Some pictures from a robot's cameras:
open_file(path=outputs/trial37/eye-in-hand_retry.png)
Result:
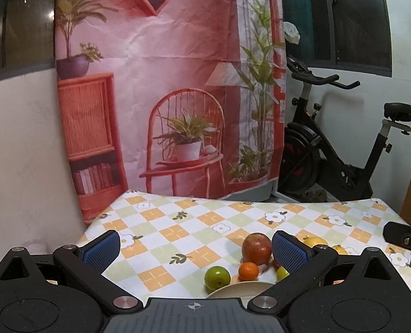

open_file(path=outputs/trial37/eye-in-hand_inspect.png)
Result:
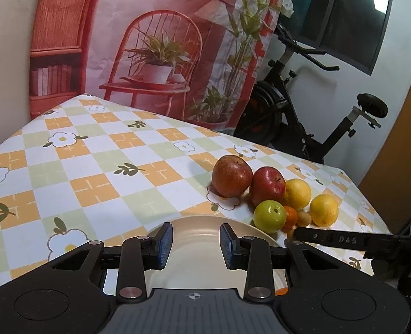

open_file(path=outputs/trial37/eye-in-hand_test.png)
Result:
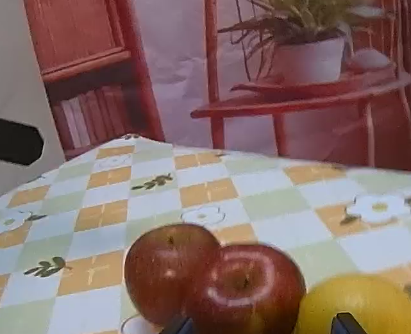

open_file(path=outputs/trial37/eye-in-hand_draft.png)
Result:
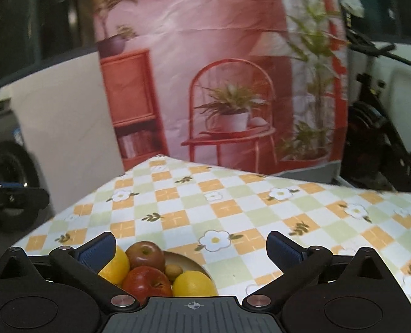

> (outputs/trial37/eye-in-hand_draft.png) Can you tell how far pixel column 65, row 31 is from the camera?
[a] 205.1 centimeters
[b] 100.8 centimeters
b
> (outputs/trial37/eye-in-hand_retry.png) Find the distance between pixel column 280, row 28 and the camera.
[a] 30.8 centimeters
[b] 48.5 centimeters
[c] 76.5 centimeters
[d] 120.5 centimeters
d
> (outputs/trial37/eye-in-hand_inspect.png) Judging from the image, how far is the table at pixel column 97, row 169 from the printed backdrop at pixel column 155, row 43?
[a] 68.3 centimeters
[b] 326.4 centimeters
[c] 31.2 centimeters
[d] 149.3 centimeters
a
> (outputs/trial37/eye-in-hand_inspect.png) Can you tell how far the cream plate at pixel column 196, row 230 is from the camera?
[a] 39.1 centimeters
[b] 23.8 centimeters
b
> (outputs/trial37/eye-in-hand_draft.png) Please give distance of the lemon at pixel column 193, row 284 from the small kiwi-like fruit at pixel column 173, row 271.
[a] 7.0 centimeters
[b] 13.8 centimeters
a
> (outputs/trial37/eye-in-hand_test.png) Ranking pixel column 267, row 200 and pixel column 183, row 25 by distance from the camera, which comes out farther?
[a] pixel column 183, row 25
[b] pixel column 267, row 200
a
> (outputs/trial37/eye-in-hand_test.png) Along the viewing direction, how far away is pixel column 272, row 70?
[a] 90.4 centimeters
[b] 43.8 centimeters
a
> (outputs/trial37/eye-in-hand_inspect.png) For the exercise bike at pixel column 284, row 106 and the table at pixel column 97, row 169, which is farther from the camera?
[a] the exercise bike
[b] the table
a
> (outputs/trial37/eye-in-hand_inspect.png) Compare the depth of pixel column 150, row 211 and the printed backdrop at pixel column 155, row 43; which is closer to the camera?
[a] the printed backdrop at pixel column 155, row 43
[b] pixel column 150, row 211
b
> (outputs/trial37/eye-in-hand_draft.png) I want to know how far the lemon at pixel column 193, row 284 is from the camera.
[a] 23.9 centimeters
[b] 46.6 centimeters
a
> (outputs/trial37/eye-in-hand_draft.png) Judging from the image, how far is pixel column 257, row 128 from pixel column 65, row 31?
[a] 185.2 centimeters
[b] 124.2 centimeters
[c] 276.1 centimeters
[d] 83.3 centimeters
b
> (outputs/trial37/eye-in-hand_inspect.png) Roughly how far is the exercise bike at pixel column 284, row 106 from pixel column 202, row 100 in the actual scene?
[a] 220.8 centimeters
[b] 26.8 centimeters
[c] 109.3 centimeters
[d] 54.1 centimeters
d
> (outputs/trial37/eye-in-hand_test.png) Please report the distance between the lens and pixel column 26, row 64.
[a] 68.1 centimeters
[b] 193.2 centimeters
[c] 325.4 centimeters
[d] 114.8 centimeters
d
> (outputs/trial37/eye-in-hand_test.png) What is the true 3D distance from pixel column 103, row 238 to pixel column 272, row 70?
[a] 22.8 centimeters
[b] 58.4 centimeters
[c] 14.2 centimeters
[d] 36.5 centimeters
b
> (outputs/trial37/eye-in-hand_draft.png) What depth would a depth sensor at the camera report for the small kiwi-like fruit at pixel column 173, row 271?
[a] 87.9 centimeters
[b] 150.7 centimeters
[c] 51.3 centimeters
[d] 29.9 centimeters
d
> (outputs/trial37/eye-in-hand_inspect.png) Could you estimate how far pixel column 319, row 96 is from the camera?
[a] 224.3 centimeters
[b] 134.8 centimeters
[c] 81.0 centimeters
b
